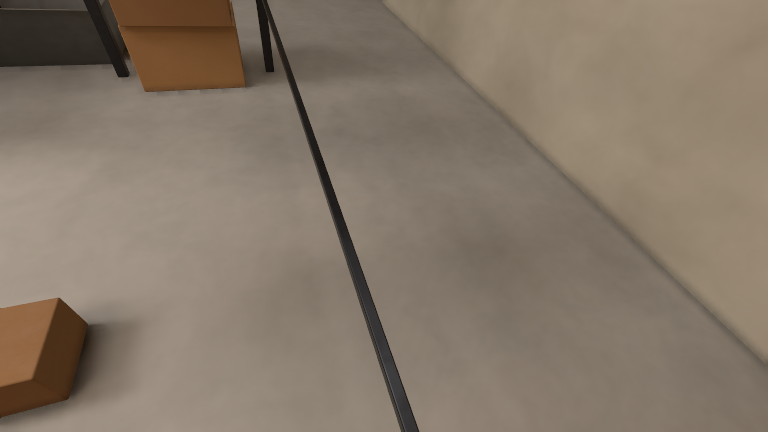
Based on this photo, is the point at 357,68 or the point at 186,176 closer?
the point at 186,176

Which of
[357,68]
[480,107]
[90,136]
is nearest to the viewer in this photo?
[90,136]

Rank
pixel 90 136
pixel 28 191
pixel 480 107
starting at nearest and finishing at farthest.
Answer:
pixel 28 191, pixel 90 136, pixel 480 107

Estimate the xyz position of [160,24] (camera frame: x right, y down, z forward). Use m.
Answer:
(-1.038, -0.890, 1.585)

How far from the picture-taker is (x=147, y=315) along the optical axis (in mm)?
963

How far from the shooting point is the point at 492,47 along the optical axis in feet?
6.595

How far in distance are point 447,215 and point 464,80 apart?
1.349 m

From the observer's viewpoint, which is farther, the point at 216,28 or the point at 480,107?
the point at 480,107

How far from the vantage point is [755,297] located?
1.062 metres

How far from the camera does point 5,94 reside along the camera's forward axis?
5.358 ft

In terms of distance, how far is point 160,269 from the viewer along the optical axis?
3.506 feet

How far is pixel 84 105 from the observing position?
164.0 centimetres

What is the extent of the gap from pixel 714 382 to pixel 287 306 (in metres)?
1.284

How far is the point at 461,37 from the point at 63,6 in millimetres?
2417

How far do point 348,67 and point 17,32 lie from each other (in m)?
1.703

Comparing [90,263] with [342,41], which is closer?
[90,263]

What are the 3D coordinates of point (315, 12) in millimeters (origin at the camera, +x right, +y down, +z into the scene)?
(-601, -1784, 2990)

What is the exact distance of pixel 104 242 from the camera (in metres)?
1.115

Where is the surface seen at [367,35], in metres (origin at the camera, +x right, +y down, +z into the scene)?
(-0.132, -1.444, 2.729)

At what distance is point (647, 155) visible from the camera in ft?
4.246

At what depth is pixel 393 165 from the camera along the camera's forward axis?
1572 mm

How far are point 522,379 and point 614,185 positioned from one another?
3.149ft

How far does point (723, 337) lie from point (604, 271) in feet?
1.253
